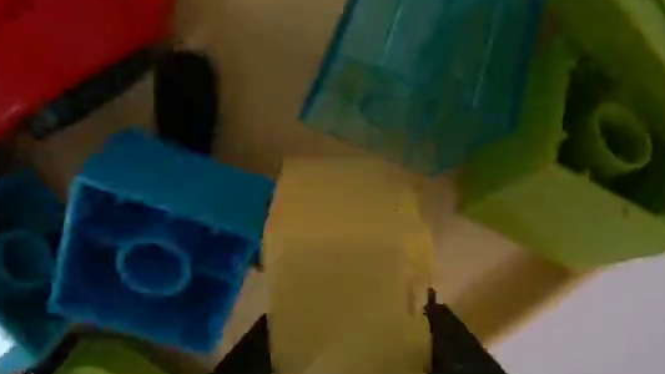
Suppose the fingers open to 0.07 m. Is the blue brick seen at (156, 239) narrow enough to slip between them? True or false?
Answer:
True
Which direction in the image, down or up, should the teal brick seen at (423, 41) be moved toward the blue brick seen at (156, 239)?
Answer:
Down
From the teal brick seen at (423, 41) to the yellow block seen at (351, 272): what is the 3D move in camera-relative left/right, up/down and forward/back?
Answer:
0.012 m left, 0.036 m down and 0.016 m back
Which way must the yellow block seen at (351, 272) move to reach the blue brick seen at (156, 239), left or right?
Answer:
Left
